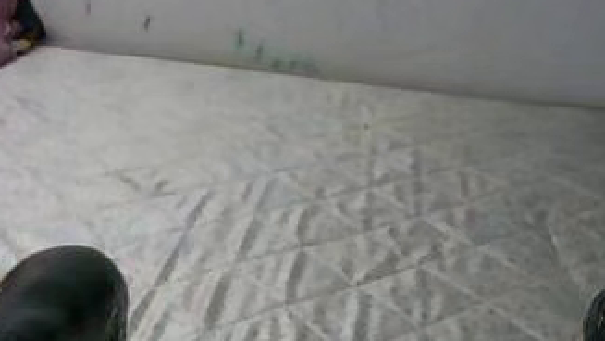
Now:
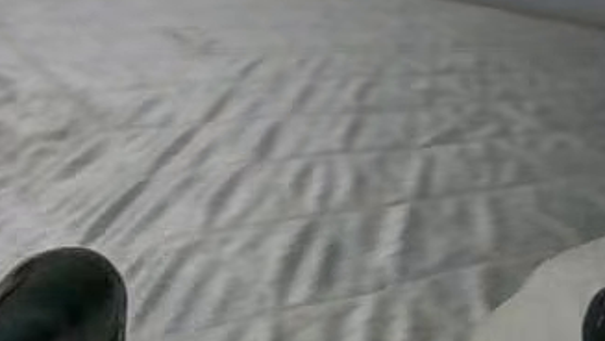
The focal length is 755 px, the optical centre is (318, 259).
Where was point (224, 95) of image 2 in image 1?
[176, 247]
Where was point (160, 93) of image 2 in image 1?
[116, 253]
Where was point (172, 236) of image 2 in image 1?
out of view
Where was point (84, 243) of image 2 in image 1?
out of view
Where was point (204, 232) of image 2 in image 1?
out of view
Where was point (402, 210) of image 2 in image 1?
out of view
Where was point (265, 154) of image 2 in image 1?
[215, 317]
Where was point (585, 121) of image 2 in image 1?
[511, 227]
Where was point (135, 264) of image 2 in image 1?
out of view
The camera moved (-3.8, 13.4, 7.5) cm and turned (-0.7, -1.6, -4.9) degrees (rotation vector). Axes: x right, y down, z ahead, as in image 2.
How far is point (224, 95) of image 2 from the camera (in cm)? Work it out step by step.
Same point in image 1: (176, 247)
Lens distortion: small
Without the rotation = (176, 247) rotated by (0.7, 1.6, 4.9) degrees = (200, 227)
Disparity in y = 227 - 95 = 132 px
Pixels from centre = 227 - 259 = -32 px
Depth = (focal length * move down - pixels from centre * move ahead) / disparity = (755 * 13.4 - (-32) * 7.5) / 132 = (10117 - (-240)) / 132 = 10357 / 132 = 78.5 cm
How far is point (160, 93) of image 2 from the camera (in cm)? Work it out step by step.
Same point in image 1: (116, 253)
Lens distortion: small
Without the rotation = (116, 253) rotated by (0.7, 1.6, 4.9) degrees = (140, 228)
Disparity in y = 228 - 93 = 135 px
Pixels from centre = 228 - 259 = -31 px
Depth = (focal length * move down - pixels from centre * move ahead) / disparity = (755 * 13.4 - (-31) * 7.5) / 135 = (10117 - (-232.5)) / 135 = 10349.5 / 135 = 76.7 cm
